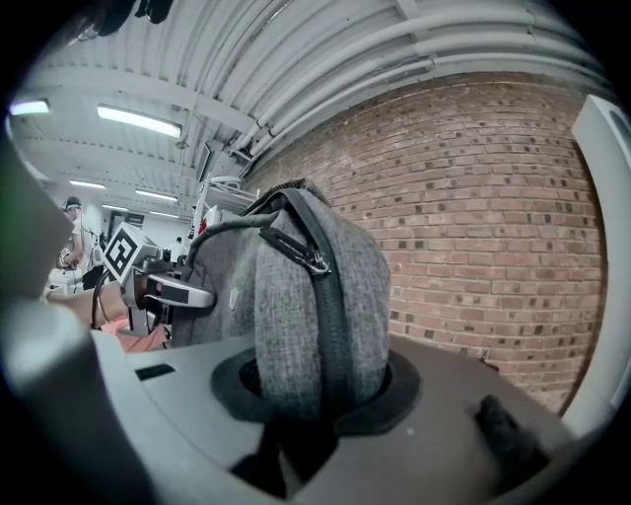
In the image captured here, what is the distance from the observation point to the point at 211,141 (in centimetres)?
165.3

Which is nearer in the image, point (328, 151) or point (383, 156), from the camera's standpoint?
point (383, 156)

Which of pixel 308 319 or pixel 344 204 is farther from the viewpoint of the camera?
pixel 344 204

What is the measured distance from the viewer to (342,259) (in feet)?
0.25

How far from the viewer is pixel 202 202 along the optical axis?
1241 mm

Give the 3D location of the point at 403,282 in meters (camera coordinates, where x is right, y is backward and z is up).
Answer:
(0.423, -0.666, -0.154)

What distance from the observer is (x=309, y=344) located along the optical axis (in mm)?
64

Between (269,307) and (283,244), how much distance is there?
34mm

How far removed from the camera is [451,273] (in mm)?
528

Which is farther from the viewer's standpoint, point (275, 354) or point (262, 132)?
point (262, 132)

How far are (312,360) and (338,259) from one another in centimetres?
5.2

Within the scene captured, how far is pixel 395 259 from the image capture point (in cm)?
70.5

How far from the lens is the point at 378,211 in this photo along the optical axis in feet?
2.60

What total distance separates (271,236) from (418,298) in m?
0.77

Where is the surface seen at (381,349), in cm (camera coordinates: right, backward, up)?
(3.2, -6.3, -4.9)

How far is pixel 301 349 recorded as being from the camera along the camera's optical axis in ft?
0.20

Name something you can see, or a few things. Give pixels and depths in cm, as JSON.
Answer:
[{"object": "backpack", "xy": [320, 306], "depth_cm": 7.2}]

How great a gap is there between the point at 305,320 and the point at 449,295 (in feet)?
2.50
